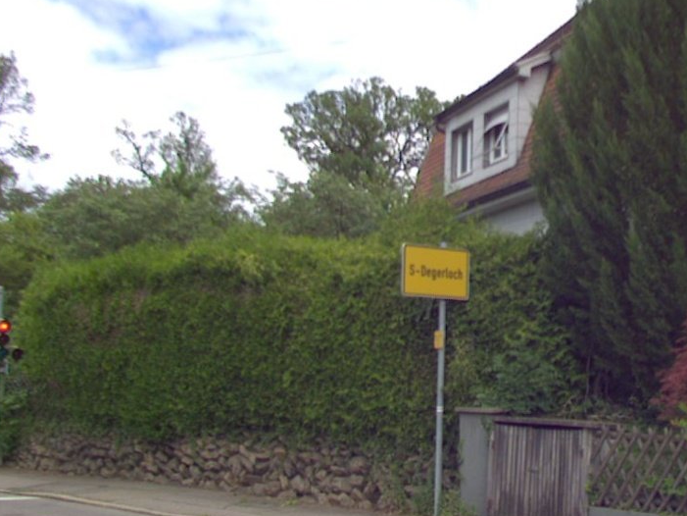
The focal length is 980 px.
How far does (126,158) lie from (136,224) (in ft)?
193

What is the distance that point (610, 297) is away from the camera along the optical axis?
35.7ft

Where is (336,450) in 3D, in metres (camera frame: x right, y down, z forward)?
(-0.08, 2.58, 13.44)

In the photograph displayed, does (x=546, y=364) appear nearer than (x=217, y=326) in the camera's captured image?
Yes

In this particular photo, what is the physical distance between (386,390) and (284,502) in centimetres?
281

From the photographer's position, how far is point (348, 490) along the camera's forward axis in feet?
43.3

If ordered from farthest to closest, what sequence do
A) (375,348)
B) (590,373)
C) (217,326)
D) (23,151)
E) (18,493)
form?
1. (23,151)
2. (18,493)
3. (217,326)
4. (375,348)
5. (590,373)

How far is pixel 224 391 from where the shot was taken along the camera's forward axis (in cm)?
1530

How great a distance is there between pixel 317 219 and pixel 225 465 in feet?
25.6

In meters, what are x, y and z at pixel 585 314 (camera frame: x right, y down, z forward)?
(2.87, 0.63, 11.33)

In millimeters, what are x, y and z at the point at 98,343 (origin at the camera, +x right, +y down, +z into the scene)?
(-4210, 1496, 17771)

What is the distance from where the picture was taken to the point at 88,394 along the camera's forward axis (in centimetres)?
1854

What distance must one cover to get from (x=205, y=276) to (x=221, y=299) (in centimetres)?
57

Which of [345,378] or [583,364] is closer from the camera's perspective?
[583,364]

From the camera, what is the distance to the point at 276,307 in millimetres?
14117

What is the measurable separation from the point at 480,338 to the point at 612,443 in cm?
228

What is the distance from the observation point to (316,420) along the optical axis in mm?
13723

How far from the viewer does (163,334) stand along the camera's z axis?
16426mm

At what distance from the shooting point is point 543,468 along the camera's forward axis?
10599mm

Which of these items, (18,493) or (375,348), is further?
(18,493)

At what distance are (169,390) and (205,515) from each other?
4087 millimetres

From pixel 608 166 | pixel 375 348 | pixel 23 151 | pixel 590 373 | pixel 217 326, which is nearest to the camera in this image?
pixel 608 166

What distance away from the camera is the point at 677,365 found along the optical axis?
34.9 feet
